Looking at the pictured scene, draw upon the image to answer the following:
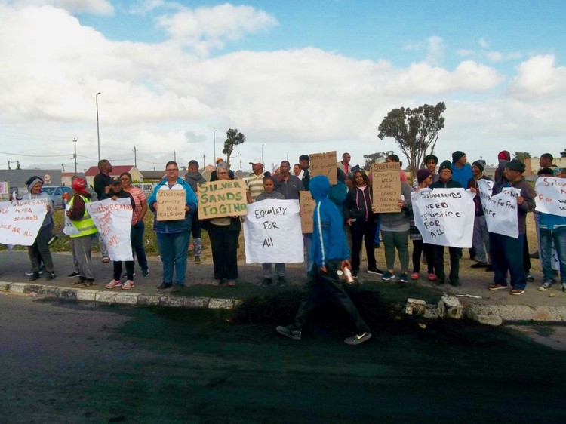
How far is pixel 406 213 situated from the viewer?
793cm

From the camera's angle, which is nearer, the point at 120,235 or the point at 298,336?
the point at 298,336

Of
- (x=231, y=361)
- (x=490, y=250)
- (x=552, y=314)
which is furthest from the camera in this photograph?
(x=490, y=250)

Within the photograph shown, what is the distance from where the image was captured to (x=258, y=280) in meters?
8.39

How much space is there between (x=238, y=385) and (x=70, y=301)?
475 centimetres

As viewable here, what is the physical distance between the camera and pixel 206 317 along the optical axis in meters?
6.67

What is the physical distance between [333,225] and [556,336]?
10.1 ft

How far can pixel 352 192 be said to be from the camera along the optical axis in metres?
8.39

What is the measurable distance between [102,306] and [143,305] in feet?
2.24

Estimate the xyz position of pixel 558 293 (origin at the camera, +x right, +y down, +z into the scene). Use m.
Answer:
(4.28, 1.26, 7.13)

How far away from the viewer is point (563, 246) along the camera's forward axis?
23.7 ft

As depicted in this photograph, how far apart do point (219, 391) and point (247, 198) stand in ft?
15.2

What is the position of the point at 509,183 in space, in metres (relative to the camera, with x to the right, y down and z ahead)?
(3.59, -0.45, 7.28)

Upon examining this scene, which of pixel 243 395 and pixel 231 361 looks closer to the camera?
pixel 243 395

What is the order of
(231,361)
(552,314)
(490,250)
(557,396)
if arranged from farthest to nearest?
(490,250)
(552,314)
(231,361)
(557,396)

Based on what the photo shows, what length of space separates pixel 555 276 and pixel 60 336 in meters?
8.02

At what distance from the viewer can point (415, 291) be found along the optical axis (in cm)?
720

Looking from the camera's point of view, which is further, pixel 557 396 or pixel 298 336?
pixel 298 336

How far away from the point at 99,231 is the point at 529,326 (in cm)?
702

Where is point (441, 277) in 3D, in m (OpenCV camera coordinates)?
(2.65, 1.09, 7.69)

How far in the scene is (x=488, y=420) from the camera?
3650mm

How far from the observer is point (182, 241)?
7.70 metres

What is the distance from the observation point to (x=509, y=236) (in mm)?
7066
